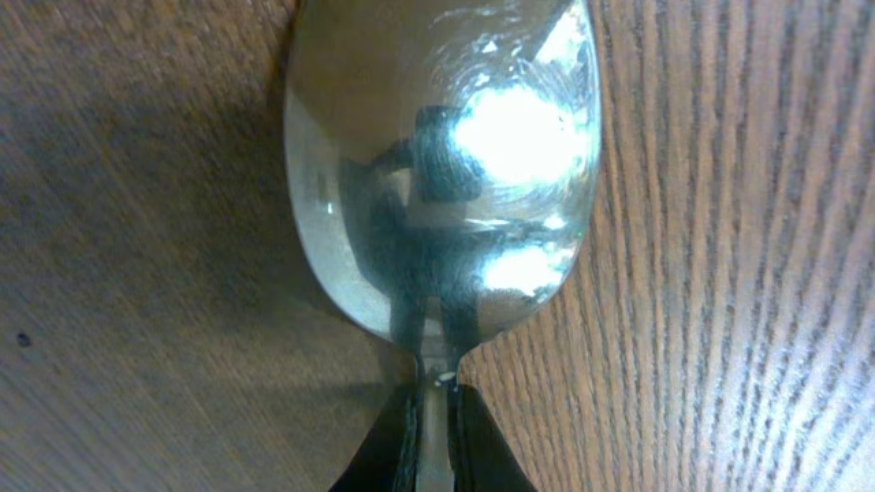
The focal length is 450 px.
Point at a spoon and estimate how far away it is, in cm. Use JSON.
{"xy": [445, 110], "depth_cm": 6.5}
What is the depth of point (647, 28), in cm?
6.2
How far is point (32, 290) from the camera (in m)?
0.086
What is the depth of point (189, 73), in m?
0.067
